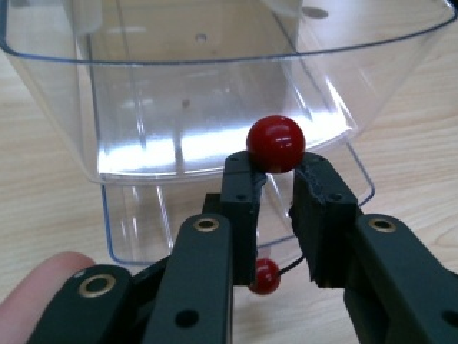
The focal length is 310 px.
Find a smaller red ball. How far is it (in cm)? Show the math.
Pixel: (266, 275)
Endpoints: (262, 294), (270, 260)
Apparent size = √((270 - 262)² + (294 - 260)²) = 35 px
Real size ≈ 1.5 cm
Depth = focal length × real size / apparent size = 310 × 1.5 / 35 = 13.3 cm
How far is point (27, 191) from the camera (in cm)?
21.1
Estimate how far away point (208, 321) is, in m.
0.049
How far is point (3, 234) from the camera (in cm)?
18.8
